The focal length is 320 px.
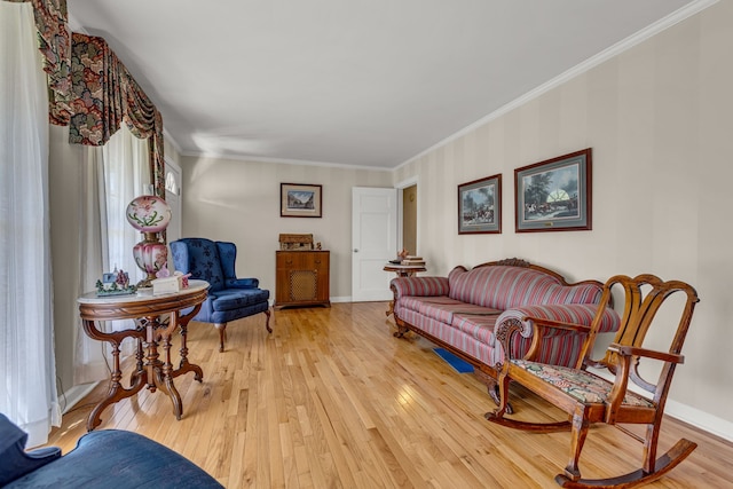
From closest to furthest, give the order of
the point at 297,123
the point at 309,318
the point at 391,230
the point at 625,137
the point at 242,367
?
the point at 625,137
the point at 242,367
the point at 297,123
the point at 309,318
the point at 391,230

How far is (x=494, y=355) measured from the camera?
216 cm

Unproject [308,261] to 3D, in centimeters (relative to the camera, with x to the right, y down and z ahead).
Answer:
(-94, 28, 516)

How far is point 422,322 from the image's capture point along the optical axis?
125 inches

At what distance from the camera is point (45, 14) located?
154cm

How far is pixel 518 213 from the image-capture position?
124 inches

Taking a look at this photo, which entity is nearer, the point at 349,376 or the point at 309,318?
the point at 349,376

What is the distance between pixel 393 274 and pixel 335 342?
2745mm

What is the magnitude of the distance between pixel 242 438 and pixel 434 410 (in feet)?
3.77

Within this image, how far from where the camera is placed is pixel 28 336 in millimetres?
1595

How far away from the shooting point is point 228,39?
7.30ft

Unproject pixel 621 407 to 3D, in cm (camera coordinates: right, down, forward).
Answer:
(113, 72, 140)

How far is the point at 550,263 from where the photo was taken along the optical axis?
286 centimetres

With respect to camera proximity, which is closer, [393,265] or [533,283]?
[533,283]

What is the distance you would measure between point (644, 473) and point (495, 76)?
2782mm

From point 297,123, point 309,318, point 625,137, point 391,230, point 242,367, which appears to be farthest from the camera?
point 391,230

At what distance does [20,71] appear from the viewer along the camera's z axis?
5.11 ft

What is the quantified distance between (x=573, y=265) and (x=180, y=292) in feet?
9.66

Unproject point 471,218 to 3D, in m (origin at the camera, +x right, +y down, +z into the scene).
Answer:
(1.27, -0.32, 3.84)

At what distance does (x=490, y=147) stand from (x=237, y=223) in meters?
3.96

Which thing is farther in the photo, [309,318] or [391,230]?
[391,230]

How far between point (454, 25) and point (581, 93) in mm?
1287

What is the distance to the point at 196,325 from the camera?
13.6ft
